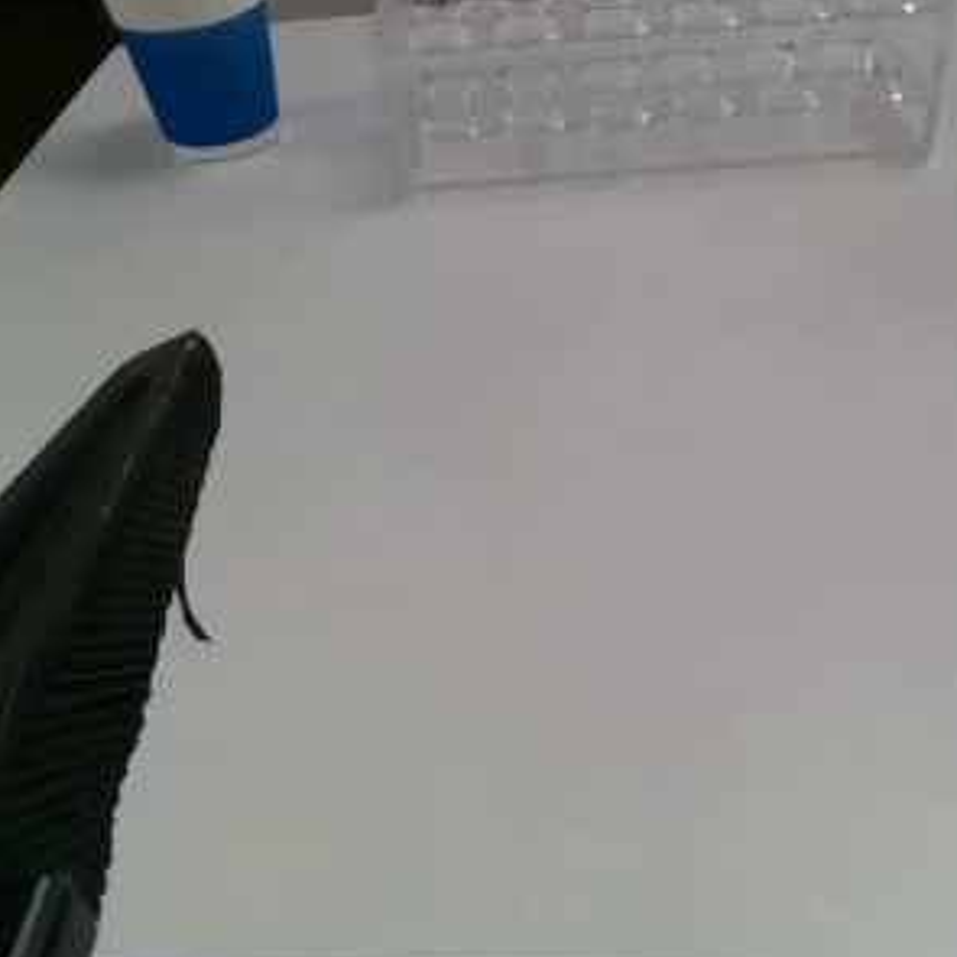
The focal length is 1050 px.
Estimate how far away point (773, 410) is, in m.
0.34
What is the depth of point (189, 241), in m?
0.46
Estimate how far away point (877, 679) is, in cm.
26.3
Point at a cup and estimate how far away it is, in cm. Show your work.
Pixel: (189, 14)
Edges: (132, 52), (271, 38)
Size in pixels = √((271 - 132)² + (52 - 38)²) = 140 px
Physical size ≈ 6.3 cm
Depth = focal length · physical size / size in pixels = 1050 · 6.3 / 140 = 47.2 cm
